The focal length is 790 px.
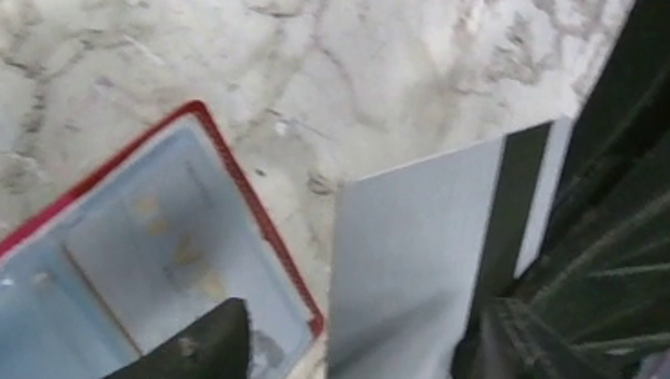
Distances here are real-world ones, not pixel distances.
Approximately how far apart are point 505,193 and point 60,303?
13.8cm

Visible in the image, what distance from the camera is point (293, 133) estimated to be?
312mm

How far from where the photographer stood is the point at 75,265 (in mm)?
234

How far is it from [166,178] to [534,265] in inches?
5.09

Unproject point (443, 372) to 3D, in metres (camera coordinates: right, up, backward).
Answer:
(0.025, -0.041, -0.174)

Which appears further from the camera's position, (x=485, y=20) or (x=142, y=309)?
(x=485, y=20)

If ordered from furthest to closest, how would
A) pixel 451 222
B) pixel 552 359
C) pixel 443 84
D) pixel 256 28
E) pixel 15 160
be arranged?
1. pixel 443 84
2. pixel 256 28
3. pixel 15 160
4. pixel 451 222
5. pixel 552 359

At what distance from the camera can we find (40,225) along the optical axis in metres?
0.232

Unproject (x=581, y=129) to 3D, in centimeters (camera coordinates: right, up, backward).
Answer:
(5.8, 1.4, -17.9)

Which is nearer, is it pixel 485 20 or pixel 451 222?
pixel 451 222

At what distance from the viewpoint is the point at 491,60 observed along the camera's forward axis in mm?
434

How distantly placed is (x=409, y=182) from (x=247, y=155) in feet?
0.548

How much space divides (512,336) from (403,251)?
0.032 metres

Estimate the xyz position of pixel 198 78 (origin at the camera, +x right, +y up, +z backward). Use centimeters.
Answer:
(-4.6, 3.8, -28.0)

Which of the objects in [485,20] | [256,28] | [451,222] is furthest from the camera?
[485,20]

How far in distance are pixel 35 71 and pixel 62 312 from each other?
70 millimetres

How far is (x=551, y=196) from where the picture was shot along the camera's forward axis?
163 millimetres

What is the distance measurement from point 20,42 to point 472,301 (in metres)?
0.150

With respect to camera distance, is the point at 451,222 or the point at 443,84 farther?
the point at 443,84

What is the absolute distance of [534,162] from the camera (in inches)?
5.99

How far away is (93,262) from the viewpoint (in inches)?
9.31

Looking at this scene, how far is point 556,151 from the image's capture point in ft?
0.507

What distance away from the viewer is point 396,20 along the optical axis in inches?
14.54
